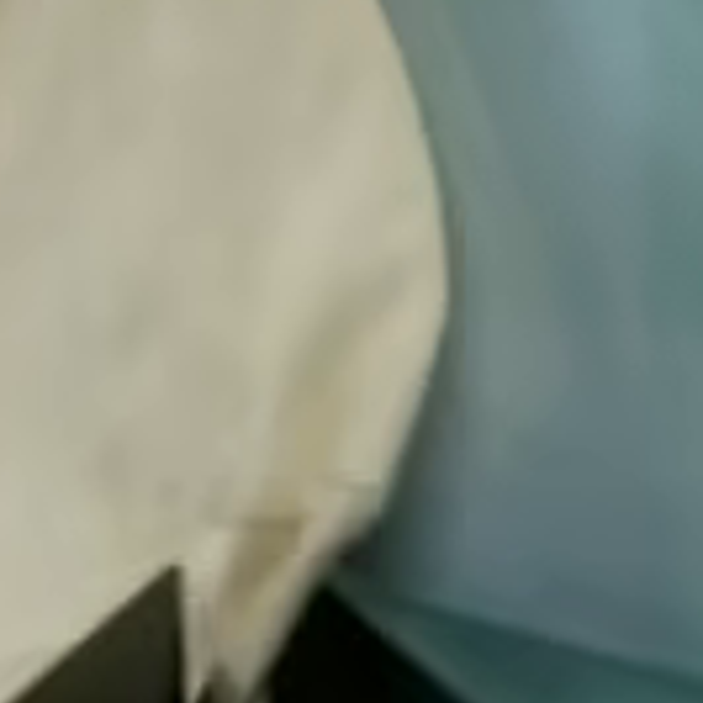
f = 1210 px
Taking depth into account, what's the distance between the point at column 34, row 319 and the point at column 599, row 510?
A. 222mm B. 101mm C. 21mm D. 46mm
B.
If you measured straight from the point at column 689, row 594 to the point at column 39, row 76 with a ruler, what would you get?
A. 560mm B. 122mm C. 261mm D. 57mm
B.
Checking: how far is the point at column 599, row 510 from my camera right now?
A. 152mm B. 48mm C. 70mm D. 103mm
A.
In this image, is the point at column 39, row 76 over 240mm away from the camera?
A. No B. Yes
A.
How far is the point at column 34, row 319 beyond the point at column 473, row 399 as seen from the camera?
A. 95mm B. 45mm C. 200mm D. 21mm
B.
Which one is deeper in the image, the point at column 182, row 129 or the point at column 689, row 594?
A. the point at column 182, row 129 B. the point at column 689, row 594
A.
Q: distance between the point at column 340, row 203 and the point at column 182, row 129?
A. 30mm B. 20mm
A.
